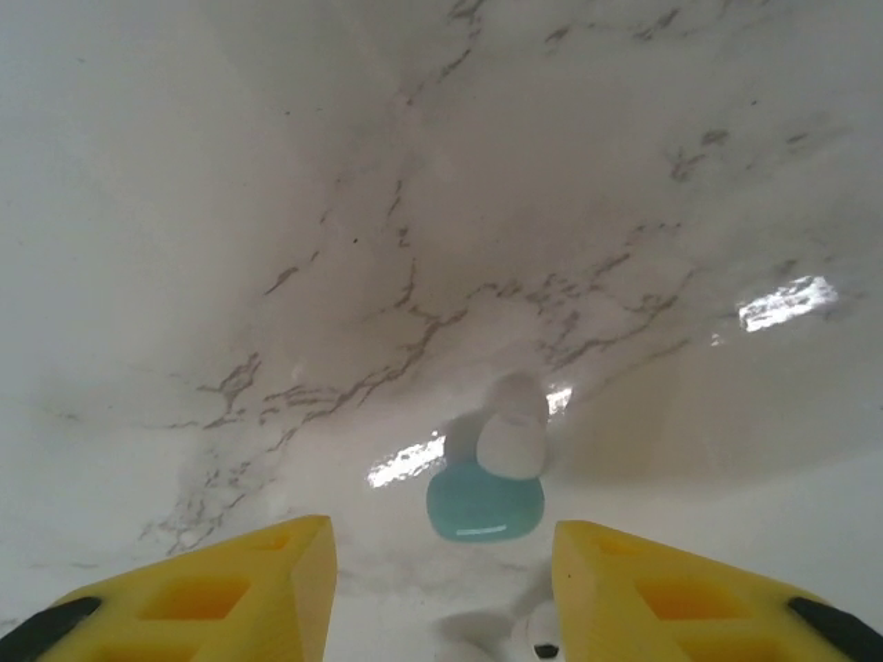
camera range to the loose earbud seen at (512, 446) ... 10 cm
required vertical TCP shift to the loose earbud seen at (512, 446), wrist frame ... 1 cm up
